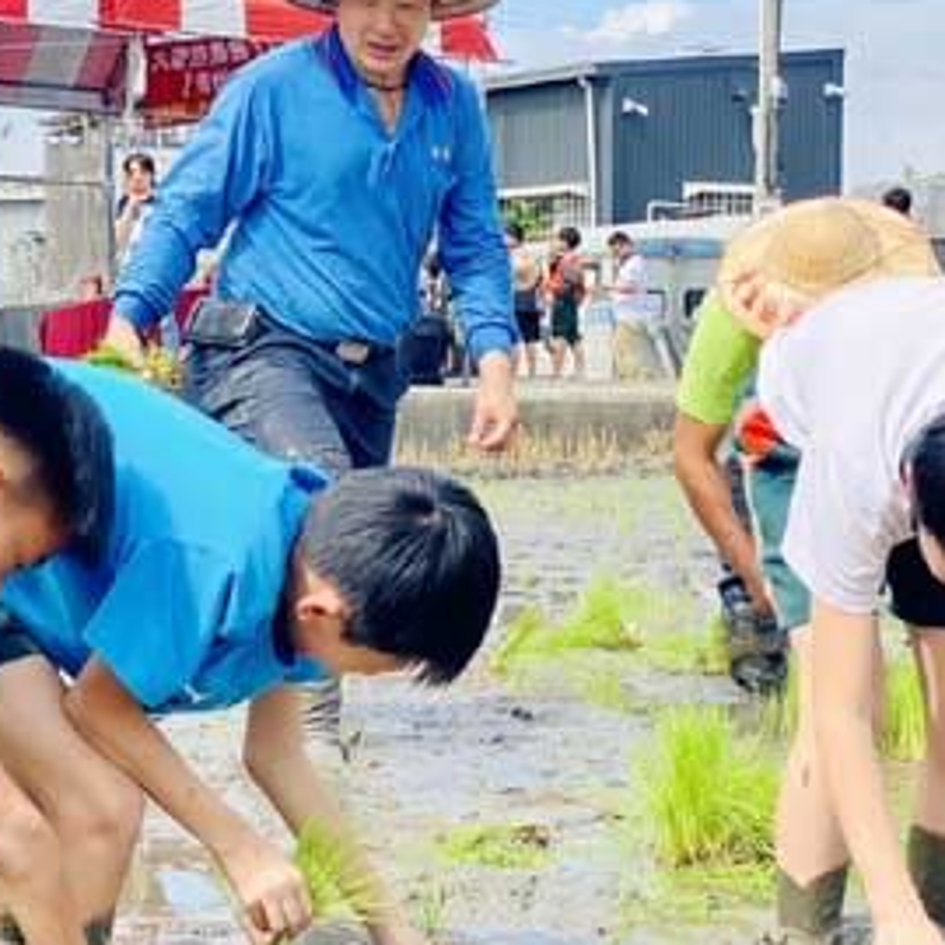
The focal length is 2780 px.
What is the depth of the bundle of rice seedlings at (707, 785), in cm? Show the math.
Edge pixels: (707, 705), (707, 868)
Actual size ≈ 28.7 cm
Size in the image = 868 − 705 = 163 px
Depth = focal length × actual size ÷ size in the image = 2780 × 28.7 ÷ 163 = 489.5 cm
